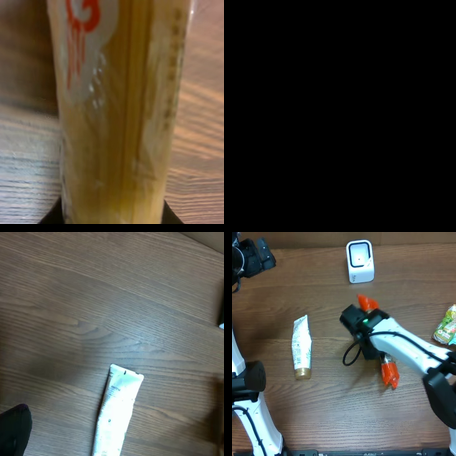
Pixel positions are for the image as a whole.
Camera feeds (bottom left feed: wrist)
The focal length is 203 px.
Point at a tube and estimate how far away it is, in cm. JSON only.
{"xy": [117, 409], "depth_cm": 37.6}
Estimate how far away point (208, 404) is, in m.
0.453
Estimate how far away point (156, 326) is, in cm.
42.3
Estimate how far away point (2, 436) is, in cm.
7.3
